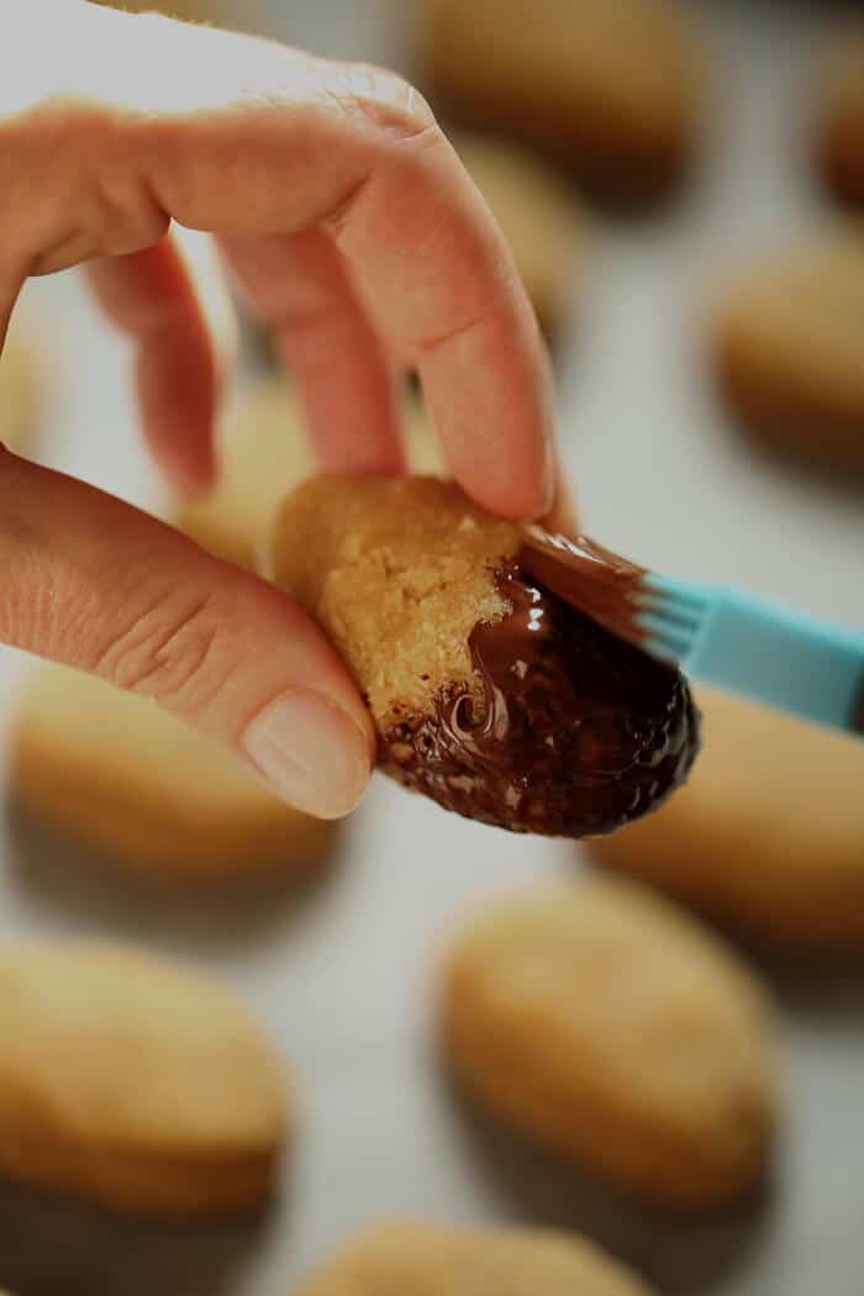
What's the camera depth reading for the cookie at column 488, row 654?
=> 27.6 cm
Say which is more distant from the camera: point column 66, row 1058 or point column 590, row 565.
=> point column 66, row 1058
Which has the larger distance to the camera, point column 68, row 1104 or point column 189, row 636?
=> point column 68, row 1104
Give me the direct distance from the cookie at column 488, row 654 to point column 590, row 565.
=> 1.6 cm
